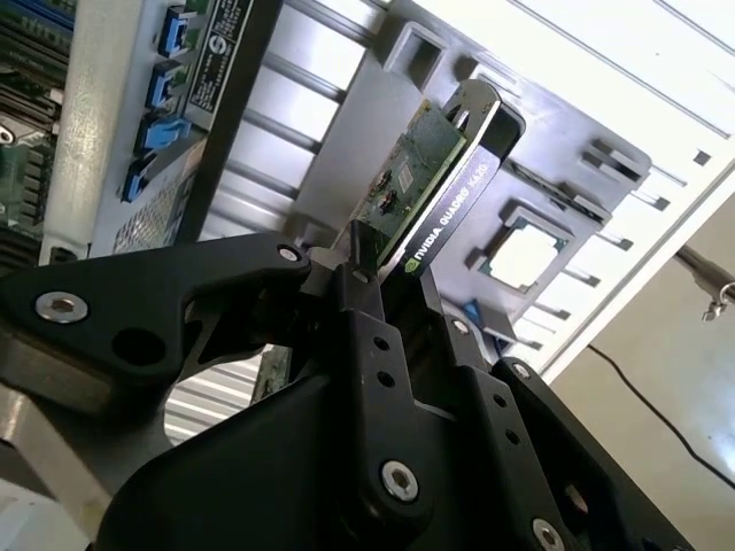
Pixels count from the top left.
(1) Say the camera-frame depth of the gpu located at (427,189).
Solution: About 129mm.
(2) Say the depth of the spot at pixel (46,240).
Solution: About 172mm.
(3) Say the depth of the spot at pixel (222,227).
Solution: About 358mm.
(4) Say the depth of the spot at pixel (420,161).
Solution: About 139mm.
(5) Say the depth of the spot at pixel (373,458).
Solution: About 63mm.
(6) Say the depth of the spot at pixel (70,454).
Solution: About 59mm.
